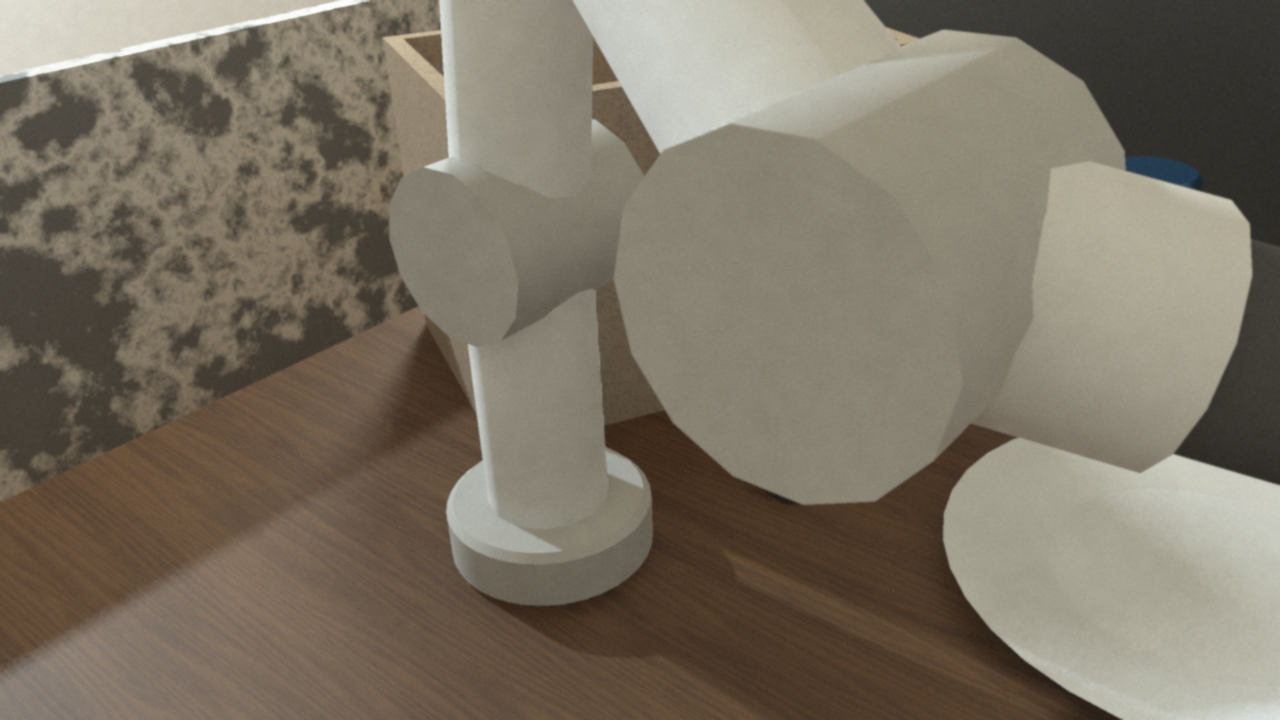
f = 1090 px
Is the spot at (1204,514) less than 100 cm out from the lens? (yes/no)
Yes.
Is the spot at (927,174) less than 42 cm out from the lens? (yes/no)
Yes.
Is the spot at (828,370) less than 40 cm out from the lens? (yes/no)
Yes.
Is the spot at (19,662) less than 95 cm out from the lens? (yes/no)
Yes.
Is the spot at (609,457) less than 40 cm out from the lens? (yes/no)
No.
Is the spot at (621,415) less than 100 cm out from the lens? (yes/no)
Yes.
What's the camera depth reading for the spot at (982,439)? A rough figure will do.
69 cm.
